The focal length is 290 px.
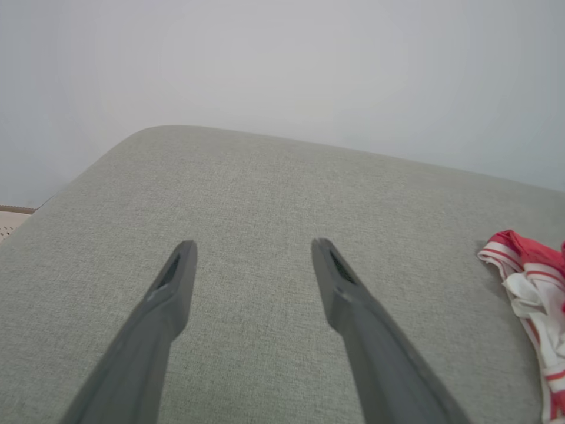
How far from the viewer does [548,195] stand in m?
0.445

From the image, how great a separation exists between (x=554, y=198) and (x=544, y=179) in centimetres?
32.7

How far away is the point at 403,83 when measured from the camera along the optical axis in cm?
59.1

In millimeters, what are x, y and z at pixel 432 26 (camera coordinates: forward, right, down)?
(528, 271, -336)

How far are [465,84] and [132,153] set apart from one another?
2.063 feet

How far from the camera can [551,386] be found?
21.0 centimetres

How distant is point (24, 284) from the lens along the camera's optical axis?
8.37 inches

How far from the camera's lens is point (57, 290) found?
0.698 feet

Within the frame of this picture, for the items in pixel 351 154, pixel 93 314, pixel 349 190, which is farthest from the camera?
pixel 351 154

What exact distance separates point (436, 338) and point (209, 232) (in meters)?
0.210

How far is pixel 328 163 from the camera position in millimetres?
425

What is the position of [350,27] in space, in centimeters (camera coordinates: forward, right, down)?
(53.8, 12.6, -34.3)

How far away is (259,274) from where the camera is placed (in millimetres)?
251

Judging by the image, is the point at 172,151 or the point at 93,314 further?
the point at 172,151

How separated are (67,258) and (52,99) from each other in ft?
1.717

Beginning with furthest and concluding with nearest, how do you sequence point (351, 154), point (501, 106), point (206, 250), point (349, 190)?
point (501, 106)
point (351, 154)
point (349, 190)
point (206, 250)

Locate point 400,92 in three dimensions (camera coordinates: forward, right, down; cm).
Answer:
(60.2, 23.8, -24.4)

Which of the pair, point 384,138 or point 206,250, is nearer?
point 206,250

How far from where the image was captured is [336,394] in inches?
7.75

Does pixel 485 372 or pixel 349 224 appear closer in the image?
pixel 485 372

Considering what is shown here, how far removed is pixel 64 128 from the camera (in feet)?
1.922

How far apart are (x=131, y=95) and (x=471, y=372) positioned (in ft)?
2.322

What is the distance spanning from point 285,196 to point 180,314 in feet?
0.869
